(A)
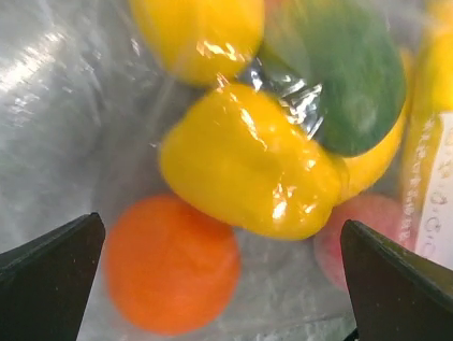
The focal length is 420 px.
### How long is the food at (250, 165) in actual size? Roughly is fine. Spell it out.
nine centimetres

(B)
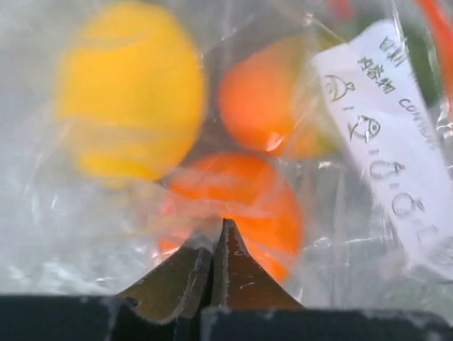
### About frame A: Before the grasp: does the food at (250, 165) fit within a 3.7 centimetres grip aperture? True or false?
false

